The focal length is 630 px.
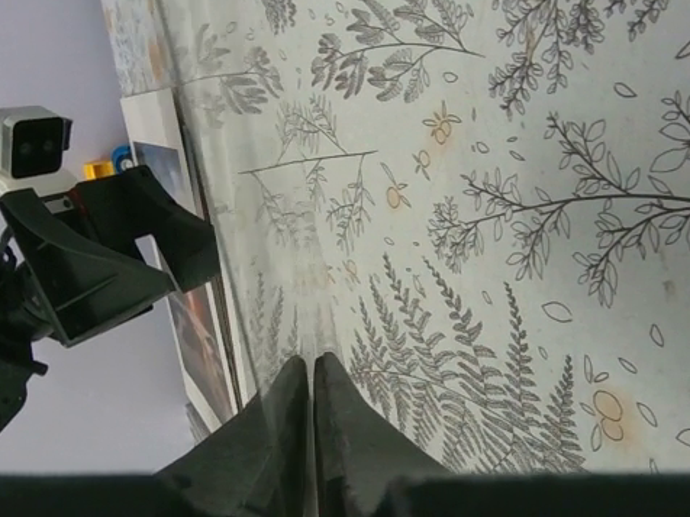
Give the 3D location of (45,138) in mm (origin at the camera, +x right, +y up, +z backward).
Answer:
(-205, 82, -421)

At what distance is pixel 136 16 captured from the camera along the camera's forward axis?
57.0 centimetres

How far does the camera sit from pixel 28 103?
76.6cm

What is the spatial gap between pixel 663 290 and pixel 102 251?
313 millimetres

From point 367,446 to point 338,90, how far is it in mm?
190

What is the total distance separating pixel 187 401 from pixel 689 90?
3.072 feet

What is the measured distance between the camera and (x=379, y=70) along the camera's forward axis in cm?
22.2

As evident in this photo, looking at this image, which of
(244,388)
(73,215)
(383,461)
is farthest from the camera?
(244,388)

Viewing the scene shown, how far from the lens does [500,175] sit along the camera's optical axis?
0.585 ft

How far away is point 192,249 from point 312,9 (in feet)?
0.73

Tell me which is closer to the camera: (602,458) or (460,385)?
(602,458)

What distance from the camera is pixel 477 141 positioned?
18.4cm

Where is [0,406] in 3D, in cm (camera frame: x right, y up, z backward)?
(-26.3, -11.3, -45.8)

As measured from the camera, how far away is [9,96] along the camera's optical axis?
0.76 metres

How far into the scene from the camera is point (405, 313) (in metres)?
0.25

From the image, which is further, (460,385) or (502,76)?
(460,385)

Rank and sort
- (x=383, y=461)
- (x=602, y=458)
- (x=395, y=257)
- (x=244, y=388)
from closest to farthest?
(x=383, y=461)
(x=602, y=458)
(x=395, y=257)
(x=244, y=388)

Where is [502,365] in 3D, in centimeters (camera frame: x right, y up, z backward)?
(4.9, -3.4, -19.8)

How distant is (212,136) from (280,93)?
14.1 cm

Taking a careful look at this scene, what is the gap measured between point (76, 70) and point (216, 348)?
1.410 feet

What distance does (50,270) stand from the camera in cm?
36.9

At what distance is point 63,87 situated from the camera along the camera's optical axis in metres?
0.78

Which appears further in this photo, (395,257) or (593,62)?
(395,257)
